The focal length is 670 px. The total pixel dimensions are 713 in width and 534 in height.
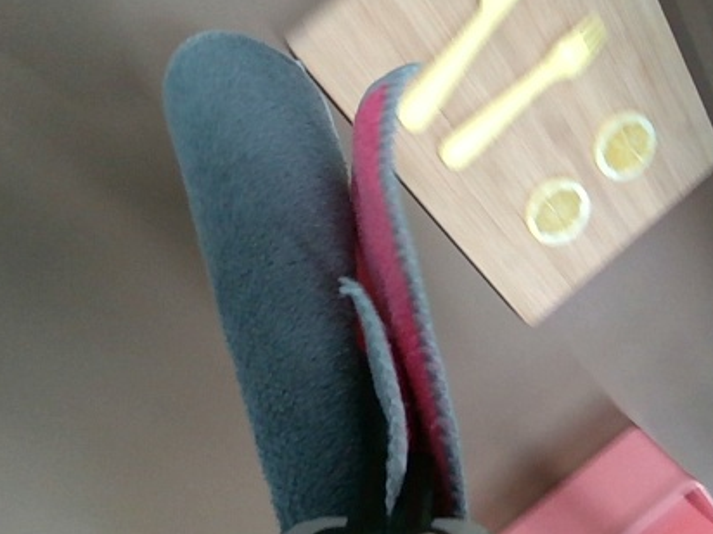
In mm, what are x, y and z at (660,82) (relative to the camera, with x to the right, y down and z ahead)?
(248, -151, 516)

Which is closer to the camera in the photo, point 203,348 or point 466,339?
point 203,348

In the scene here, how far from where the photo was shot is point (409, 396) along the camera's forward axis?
15.5 centimetres

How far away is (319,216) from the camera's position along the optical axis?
171 millimetres

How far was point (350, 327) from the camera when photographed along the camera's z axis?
164 millimetres

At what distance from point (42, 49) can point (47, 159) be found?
6.8 cm

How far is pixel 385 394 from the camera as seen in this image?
6.00 inches

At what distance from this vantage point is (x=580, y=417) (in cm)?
70.9

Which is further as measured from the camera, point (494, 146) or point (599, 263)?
point (599, 263)

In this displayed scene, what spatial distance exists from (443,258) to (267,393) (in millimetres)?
406

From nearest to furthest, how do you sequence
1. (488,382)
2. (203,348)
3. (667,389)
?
(203,348) → (488,382) → (667,389)

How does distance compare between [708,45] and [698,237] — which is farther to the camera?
[698,237]

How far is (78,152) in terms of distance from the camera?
44.0 centimetres

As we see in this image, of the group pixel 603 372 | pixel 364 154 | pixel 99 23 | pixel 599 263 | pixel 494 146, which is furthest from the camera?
pixel 603 372

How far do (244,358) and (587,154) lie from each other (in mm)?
436

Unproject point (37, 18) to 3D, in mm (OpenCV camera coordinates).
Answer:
(-179, -141, 396)

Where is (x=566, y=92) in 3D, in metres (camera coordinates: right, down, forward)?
(0.161, -0.134, 0.495)

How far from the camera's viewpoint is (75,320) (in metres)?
0.496

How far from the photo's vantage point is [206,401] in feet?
1.844

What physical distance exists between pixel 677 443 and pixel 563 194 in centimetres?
43.3

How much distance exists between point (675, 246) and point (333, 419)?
0.567m

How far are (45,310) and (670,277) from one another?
54.9 centimetres

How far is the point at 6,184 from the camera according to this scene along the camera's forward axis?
0.439m
